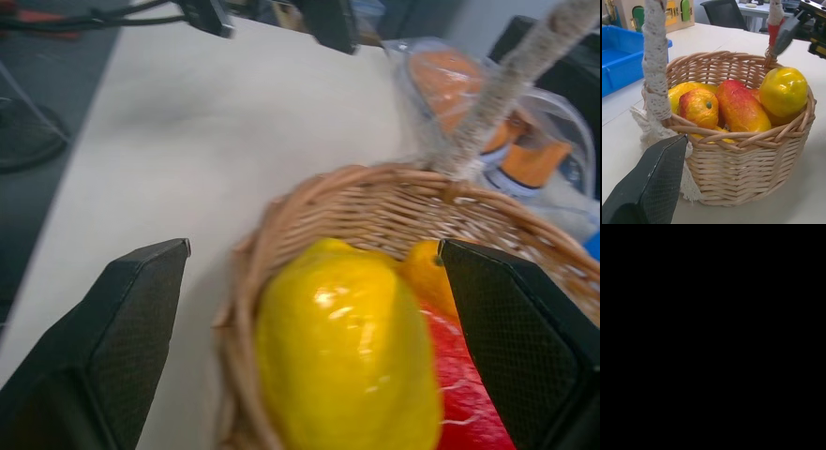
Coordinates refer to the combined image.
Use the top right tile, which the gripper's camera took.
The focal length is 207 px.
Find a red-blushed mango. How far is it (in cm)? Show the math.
Location: (742, 106)
Opposite edges: (722, 117), (757, 100)
Size in pixels = sqrt((757 - 722)^2 + (117 - 100)^2) = 39 px
Physical size: about 4.6 cm
Depth = focal length * physical size / size in pixels = 207 * 4.6 / 39 = 24.4 cm
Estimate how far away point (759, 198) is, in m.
0.21
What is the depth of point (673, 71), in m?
0.27
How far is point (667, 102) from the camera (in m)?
0.16
